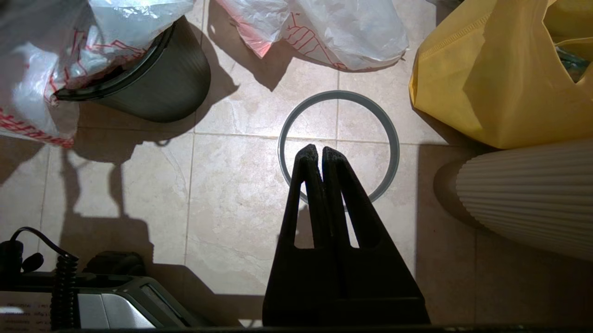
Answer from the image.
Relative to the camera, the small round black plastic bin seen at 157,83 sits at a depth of 0.431 meters.
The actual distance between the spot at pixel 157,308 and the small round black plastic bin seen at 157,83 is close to 0.314 meters.
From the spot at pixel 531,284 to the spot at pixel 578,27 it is 0.500 meters.
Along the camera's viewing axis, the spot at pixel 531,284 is 0.615 meters out.
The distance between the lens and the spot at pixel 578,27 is 0.413 meters.
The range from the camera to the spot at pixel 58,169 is 0.623 meters.
